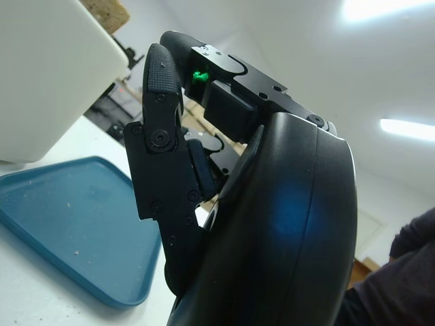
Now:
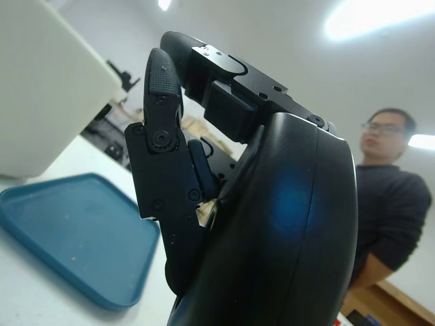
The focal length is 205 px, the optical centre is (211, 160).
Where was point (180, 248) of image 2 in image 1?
on the gripper
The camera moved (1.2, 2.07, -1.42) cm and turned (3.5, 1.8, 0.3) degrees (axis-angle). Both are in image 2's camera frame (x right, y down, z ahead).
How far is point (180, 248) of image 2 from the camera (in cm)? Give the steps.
Same point in image 1: it moves with the camera, so can't triangulate
Depth by eye ≈ 7.3 cm
